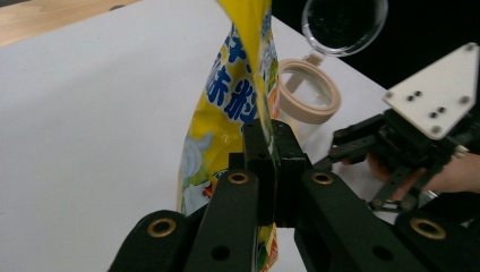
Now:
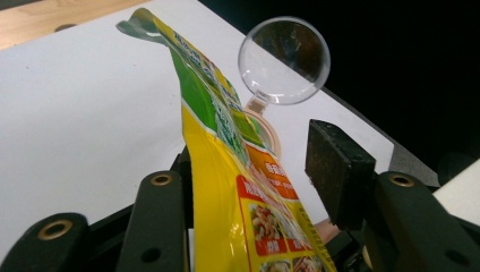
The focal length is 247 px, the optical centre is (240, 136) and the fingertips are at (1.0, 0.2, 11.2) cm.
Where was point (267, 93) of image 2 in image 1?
[325, 47]
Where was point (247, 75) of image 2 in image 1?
[306, 30]
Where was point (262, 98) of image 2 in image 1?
[320, 51]
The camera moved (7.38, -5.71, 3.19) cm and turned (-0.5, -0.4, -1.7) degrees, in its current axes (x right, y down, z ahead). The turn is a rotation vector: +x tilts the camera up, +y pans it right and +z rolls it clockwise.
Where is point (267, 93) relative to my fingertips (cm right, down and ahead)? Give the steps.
Same point in image 1: (325, 47)
Lens distortion: small
Without the rotation = (325, 47) rotated by (0.5, 0.4, 1.7) degrees = (330, 47)
Disparity in x = 330 - 267 = 63 px
Pixels from centre = 330 - 240 = 90 px
Depth = (focal length × move right - pixels from centre × move ahead) / disparity = (247 × 7.38 - 90 × 3.19) / 63 = (1822.86 - 287.1) / 63 = 1535.76 / 63 = 24.4 cm
Right of the camera = (x - centre x) × depth / focal length = (267 - 240) × 24.4 / 247 = 2.7 cm
Down from the camera = (y - centre y) × depth / focal length = (93 - 136) × 24.4 / 247 = -4.2 cm
From the fingertips = (right, down, depth) - fingertips = (2.7, -4.2, 24.4) - (1.0, 0.2, 11.2) = (1.7, -4.4, 13.2) cm
Between the fingers? no
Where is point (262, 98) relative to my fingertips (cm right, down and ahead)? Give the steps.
Same point in image 1: (320, 51)
Lens distortion: small
Without the rotation = (320, 51) rotated by (0.5, 0.4, 1.7) degrees = (325, 51)
Disparity in x = 325 - 262 = 63 px
Pixels from centre = 325 - 240 = 85 px
Depth = (focal length × move right - pixels from centre × move ahead) / disparity = (247 × 7.38 - 85 × 3.19) / 63 = (1822.86 - 271.15) / 63 = 1551.71 / 63 = 24.6 cm
Right of the camera = (x - centre x) × depth / focal length = (262 - 240) × 24.6 / 247 = 2.2 cm
Down from the camera = (y - centre y) × depth / focal length = (98 - 136) × 24.6 / 247 = -3.8 cm
From the fingertips = (right, down, depth) - fingertips = (2.2, -3.8, 24.6) - (1.0, 0.2, 11.2) = (1.2, -4.0, 13.4) cm
Between the fingers? no
